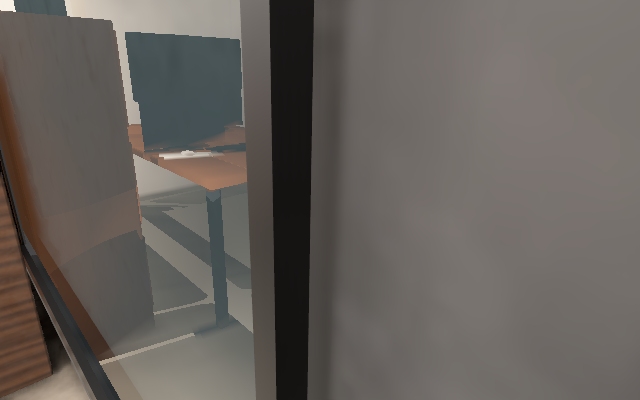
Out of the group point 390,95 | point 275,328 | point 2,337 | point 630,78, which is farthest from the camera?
point 2,337

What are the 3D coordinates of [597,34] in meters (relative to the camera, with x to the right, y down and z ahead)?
(0.100, -0.060, 0.139)

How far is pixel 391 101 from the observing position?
0.209 metres

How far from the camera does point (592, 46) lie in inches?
5.56

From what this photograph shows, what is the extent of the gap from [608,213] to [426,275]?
93 mm

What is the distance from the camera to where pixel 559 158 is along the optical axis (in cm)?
15.7

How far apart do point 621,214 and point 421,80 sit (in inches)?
4.04

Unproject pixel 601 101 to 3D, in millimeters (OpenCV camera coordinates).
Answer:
(104, -36, 143)

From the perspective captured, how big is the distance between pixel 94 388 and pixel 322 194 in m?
0.847

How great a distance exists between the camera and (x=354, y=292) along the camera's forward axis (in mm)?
263

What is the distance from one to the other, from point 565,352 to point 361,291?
0.390 feet

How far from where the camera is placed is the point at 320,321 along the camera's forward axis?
0.298m

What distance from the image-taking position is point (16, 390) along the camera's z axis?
1481 mm

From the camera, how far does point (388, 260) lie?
0.770 feet

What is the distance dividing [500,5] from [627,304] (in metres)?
0.130

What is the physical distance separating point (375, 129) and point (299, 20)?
0.071m

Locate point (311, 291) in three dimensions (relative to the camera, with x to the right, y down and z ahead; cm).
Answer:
(-0.7, 7.1, 29.8)

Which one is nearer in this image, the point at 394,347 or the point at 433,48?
the point at 433,48

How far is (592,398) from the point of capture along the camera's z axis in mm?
167

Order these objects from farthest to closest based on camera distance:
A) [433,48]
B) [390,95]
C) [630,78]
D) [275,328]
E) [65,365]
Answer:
1. [65,365]
2. [275,328]
3. [390,95]
4. [433,48]
5. [630,78]

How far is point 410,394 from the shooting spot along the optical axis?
24.6cm

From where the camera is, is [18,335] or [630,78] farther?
[18,335]

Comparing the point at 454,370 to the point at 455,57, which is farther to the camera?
the point at 454,370
